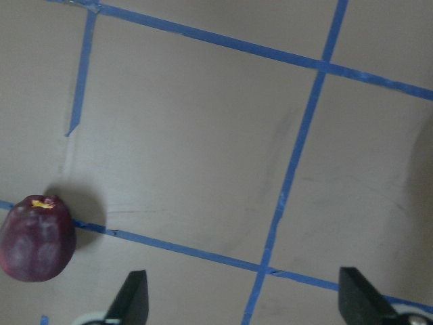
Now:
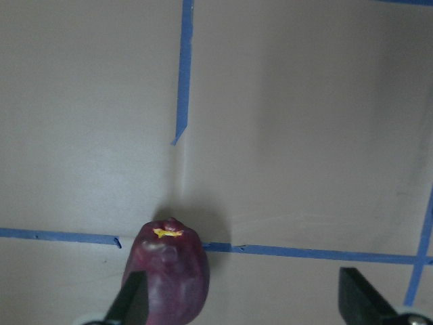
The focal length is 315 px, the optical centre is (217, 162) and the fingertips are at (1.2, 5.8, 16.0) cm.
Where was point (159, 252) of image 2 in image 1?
[26, 217]
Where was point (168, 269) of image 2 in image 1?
[29, 231]
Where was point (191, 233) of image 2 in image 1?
[62, 209]
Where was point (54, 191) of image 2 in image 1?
out of view
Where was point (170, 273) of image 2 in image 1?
[30, 235]
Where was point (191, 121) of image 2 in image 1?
[83, 121]
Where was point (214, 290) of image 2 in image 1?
[81, 262]
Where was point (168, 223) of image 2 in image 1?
[48, 198]
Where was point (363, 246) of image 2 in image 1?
[215, 248]
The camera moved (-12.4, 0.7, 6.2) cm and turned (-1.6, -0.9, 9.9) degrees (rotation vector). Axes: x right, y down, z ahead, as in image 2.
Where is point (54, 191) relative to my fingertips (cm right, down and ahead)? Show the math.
Match in image 1: out of view, so can't triangulate
Depth ≈ 29.6 cm
Right of the camera = (x - centre x) · depth / focal length = (54 - 217) · 29.6 / 315 = -15.3 cm
Down from the camera = (y - centre y) · depth / focal length = (191 - 162) · 29.6 / 315 = 2.7 cm
From the fingertips = (right, down, depth) - fingertips = (-15.3, 2.7, 29.6) - (1.2, 5.8, 16.0) = (-16.5, -3.1, 13.6) cm
Would the fingertips close on that exact spot? no
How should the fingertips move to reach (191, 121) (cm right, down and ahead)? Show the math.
Match in image 1: (83, 121)
Lens distortion: small
Corrected for the turn = (83, 121) rotated by (1.6, 0.9, -9.9) degrees = (83, 136)
Disparity in x = 83 - 191 = -108 px
Pixels from centre = 83 - 217 = -134 px
Depth = (focal length · move right - pixels from centre · move ahead) / disparity = (315 · (-12.4) - (-134) · 6.2) / (-108) = (-3906 - (-830.8)) / (-108) = -3075.2 / (-108) = 28.5 cm
Right of the camera = (x - centre x) · depth / focal length = (191 - 217) · 28.5 / 315 = -2.4 cm
Down from the camera = (y - centre y) · depth / focal length = (121 - 162) · 28.5 / 315 = -3.7 cm
From the fingertips = (right, down, depth) - fingertips = (-2.4, -3.7, 28.5) - (1.2, 5.8, 16.0) = (-3.6, -9.5, 12.5) cm
Would the fingertips close on that exact spot? no
